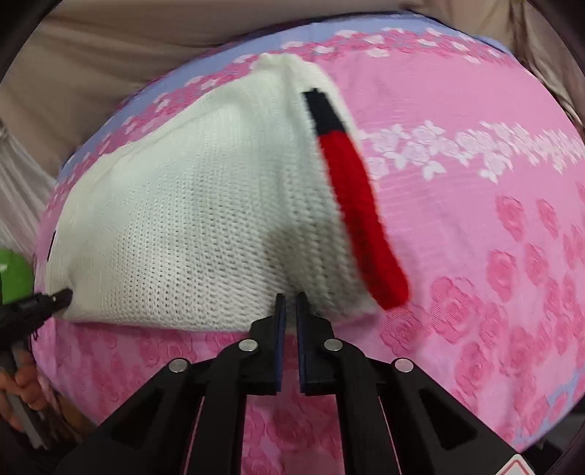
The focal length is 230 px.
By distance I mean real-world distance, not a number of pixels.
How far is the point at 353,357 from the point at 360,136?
16.2 centimetres

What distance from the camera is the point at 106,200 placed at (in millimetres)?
170

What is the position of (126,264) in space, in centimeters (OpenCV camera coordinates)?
(-12.8, 1.4, 13.9)

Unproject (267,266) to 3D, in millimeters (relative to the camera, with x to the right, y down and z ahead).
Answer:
(-15, 11, 123)

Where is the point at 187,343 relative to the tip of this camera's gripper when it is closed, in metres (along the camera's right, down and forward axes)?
(-0.078, 0.034, 0.010)

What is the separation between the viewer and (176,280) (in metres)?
0.129

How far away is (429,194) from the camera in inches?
5.32

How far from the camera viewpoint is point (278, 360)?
0.243 feet

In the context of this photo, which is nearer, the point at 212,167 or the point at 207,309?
the point at 207,309

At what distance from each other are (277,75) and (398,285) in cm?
20.7

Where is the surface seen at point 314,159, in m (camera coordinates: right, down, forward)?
(0.010, -0.045, 0.113)

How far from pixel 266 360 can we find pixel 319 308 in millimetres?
45

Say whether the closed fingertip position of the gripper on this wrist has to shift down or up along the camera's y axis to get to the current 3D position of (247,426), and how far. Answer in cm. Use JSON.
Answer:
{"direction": "down", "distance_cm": 8.1}

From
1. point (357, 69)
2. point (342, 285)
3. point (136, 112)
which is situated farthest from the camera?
point (136, 112)

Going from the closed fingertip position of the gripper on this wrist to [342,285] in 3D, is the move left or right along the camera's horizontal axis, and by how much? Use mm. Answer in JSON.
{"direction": "right", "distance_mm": 21}

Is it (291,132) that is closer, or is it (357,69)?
(291,132)

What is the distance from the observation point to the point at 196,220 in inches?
5.41

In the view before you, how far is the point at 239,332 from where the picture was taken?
13.0 cm

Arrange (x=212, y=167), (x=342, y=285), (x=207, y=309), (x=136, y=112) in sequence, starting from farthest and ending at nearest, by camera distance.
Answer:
1. (x=136, y=112)
2. (x=212, y=167)
3. (x=207, y=309)
4. (x=342, y=285)

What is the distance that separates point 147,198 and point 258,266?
11.8 cm

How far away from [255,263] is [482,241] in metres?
0.149

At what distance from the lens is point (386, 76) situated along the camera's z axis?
191 mm

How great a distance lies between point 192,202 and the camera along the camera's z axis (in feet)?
0.469

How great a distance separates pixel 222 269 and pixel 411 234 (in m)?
0.118

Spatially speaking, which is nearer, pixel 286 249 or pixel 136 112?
pixel 286 249

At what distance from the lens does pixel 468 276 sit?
11.1 centimetres

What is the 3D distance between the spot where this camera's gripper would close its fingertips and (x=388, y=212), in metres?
0.085
